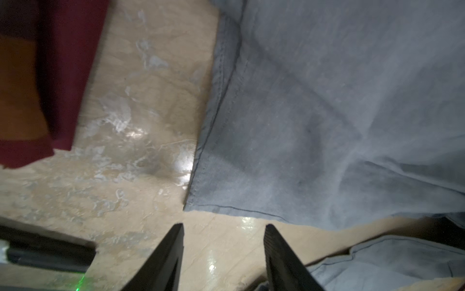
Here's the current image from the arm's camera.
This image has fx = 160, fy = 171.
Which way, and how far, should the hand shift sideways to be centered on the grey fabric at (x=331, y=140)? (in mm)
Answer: 74 mm right or so.
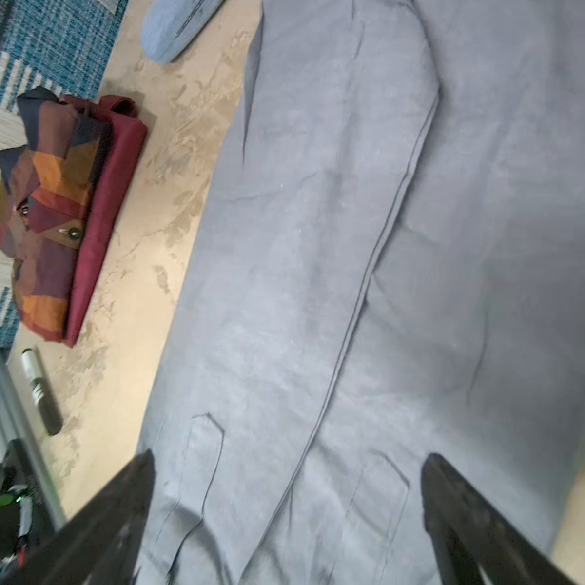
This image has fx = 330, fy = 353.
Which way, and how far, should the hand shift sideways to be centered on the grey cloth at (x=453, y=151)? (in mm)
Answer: 89 mm right or so.
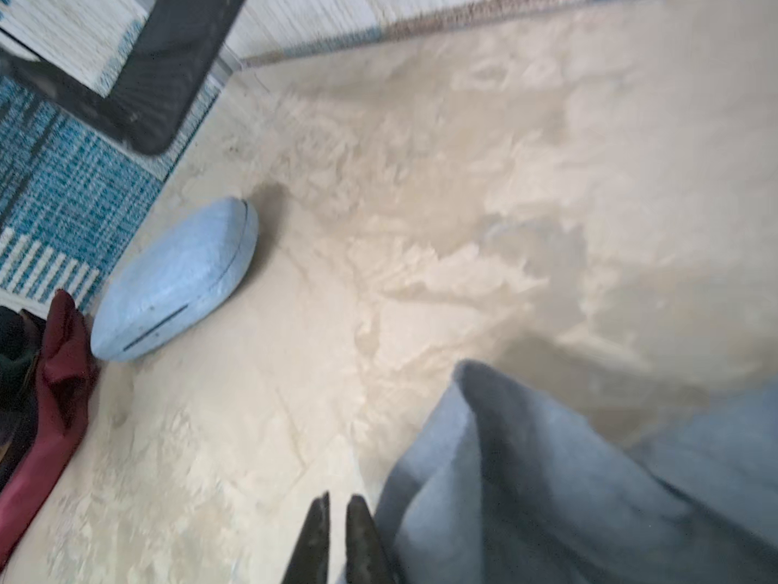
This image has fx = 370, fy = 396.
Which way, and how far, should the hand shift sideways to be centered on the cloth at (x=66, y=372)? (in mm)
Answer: 217 mm left or so.
